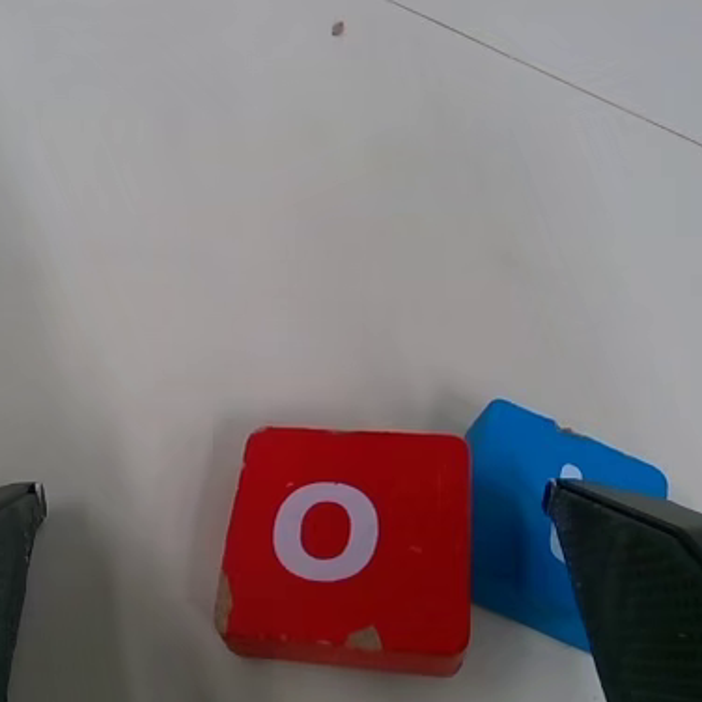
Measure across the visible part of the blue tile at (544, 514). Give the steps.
Real span ~ 3.0 cm
Edge pixels: (499, 615), (581, 435)
Span in pixels = sqrt((581 - 499)**2 + (615 - 435)**2) = 198 px
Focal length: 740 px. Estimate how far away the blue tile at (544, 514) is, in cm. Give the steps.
Depth = focal length * real span / span in pixels = 740 * 3.0 / 198 = 11.2 cm
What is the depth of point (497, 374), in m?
0.129
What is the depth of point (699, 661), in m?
0.068
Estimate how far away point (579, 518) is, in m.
0.089
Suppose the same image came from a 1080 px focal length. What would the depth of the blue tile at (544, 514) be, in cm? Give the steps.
Depth = focal length * real span / span in pixels = 1080 * 3.0 / 198 = 16.4 cm
